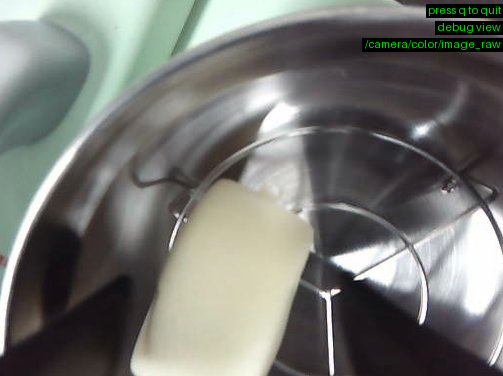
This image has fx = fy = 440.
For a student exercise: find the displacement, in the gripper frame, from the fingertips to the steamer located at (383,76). 3.6 cm right; 5.7 cm up; 0.9 cm forward
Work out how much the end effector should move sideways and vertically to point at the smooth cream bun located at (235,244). 0.0 cm left; 2.0 cm up
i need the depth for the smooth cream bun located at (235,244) 10.7 cm
